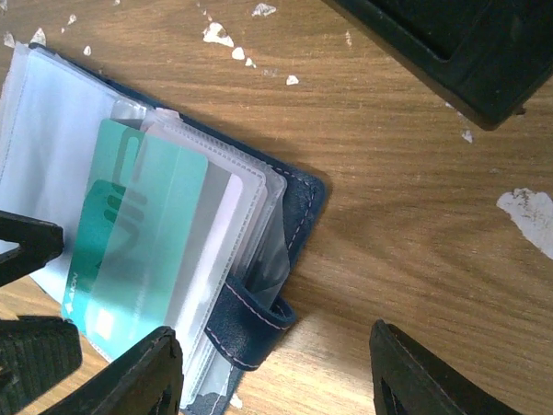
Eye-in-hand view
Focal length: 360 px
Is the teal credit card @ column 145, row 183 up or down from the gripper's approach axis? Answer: up
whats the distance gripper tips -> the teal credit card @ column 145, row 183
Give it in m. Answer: 0.073 m
